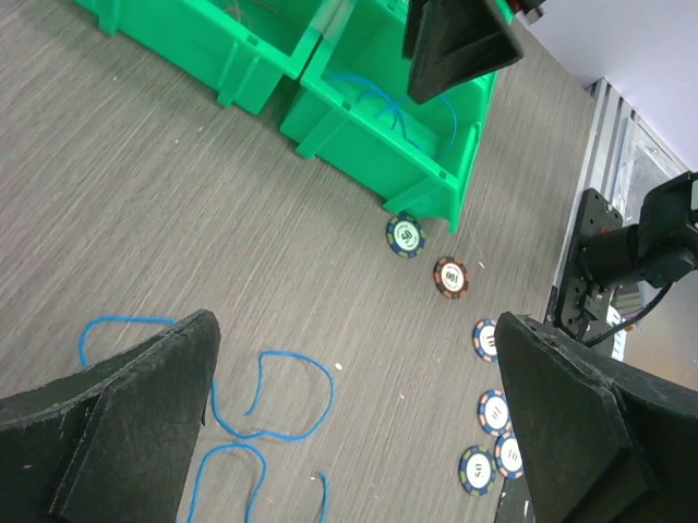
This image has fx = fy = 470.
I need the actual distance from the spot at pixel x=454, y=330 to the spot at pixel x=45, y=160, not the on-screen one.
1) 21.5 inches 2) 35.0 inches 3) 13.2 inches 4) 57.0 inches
3
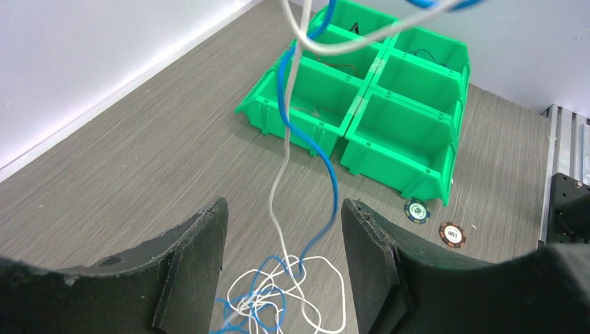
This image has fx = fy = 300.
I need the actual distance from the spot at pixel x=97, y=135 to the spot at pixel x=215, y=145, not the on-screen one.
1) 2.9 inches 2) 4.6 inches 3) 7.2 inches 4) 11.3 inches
3
